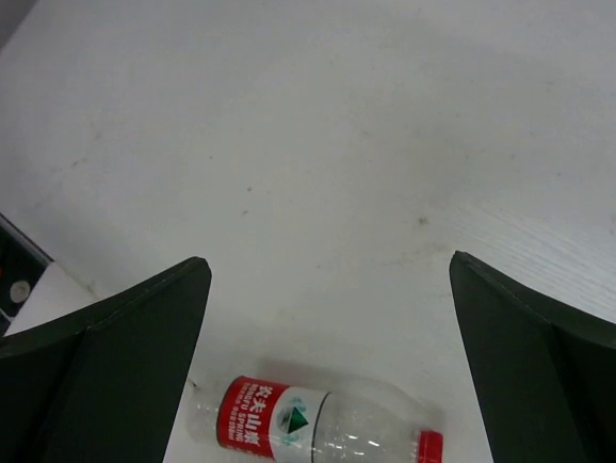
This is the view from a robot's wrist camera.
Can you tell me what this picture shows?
Two dark gripper fingers reach over a pale, slightly marked surface, where a clear plastic bottle with a red and white label and a red cap lies on its side.
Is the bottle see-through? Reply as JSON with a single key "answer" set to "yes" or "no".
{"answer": "yes"}
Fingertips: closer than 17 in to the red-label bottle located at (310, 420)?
yes
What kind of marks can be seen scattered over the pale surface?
It has a few small dark specks and faint smudges.
